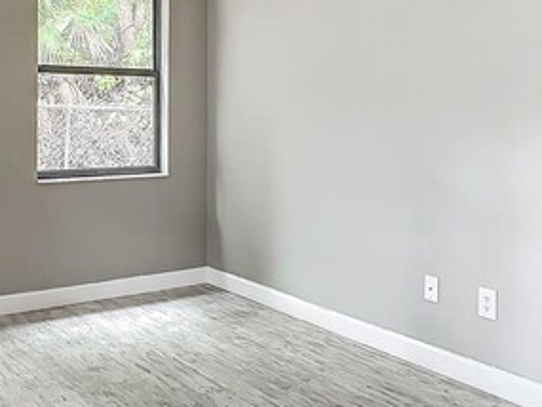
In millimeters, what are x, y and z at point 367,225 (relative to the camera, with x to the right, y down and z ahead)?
(488, 99, 3744)

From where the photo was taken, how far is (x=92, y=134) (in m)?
4.31

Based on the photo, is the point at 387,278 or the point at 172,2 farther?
the point at 172,2

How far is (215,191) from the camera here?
4.77 meters

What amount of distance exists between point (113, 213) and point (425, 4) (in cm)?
228

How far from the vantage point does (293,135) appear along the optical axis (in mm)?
4124

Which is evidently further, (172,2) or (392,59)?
(172,2)

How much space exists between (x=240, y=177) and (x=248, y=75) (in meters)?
0.68

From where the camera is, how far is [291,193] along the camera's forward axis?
418cm

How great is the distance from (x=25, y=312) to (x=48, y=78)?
142 centimetres

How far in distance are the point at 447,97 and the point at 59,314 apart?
8.10ft

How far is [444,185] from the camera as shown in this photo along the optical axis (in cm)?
338

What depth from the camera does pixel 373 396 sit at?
3173mm

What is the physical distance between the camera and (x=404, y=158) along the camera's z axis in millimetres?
3528

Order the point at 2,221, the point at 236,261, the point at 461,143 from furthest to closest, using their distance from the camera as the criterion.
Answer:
the point at 236,261 > the point at 2,221 > the point at 461,143

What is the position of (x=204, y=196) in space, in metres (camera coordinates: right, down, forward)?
(-0.47, -0.05, 4.83)

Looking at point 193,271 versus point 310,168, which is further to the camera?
point 193,271

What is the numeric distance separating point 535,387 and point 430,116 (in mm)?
1212

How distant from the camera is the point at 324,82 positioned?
12.8 feet

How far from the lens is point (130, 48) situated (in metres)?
4.41

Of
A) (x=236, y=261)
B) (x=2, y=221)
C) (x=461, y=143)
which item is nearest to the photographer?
(x=461, y=143)

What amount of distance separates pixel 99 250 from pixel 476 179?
231 centimetres

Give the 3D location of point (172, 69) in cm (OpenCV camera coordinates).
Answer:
(-67, -91, 455)
